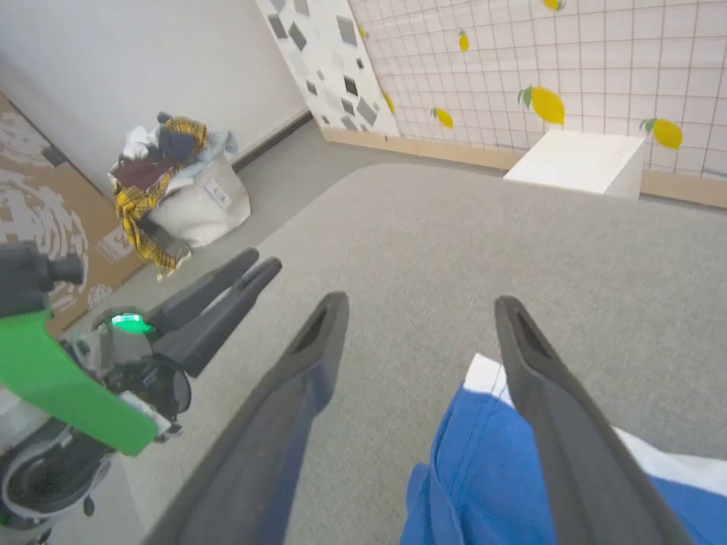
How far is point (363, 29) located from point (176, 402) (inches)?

About 46.1 in.

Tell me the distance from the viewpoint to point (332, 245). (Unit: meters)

0.473 m.

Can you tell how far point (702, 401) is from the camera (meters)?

It's roughly 0.192 m from the lens.

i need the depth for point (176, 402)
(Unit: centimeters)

It's 22.6 cm away.

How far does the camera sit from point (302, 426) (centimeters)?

Somewhere near 7.7 cm.

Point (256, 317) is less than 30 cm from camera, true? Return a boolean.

False

